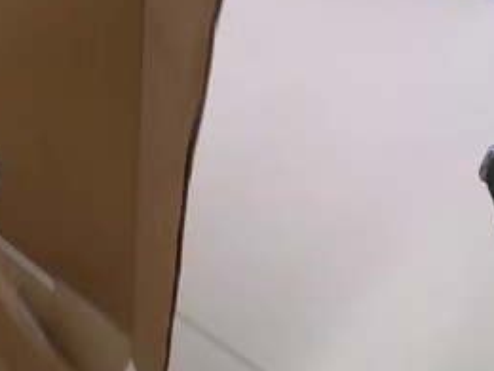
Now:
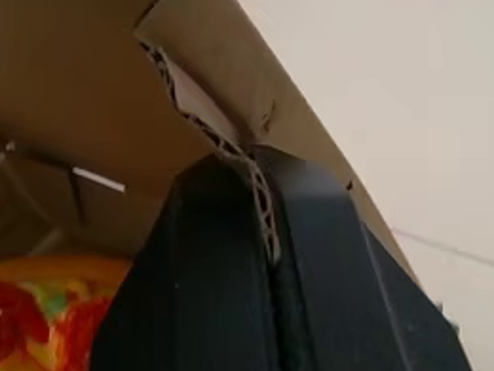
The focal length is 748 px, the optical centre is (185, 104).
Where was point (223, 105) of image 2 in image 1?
on the gripper
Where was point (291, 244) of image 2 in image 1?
on the gripper
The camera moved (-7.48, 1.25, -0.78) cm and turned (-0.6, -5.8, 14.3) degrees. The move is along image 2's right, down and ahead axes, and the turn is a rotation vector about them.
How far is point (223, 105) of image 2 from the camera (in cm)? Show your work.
In image 1: it moves with the camera, so can't triangulate
Depth ≈ 8.8 cm
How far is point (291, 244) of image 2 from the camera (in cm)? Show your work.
In image 1: it moves with the camera, so can't triangulate
Depth ≈ 6.8 cm
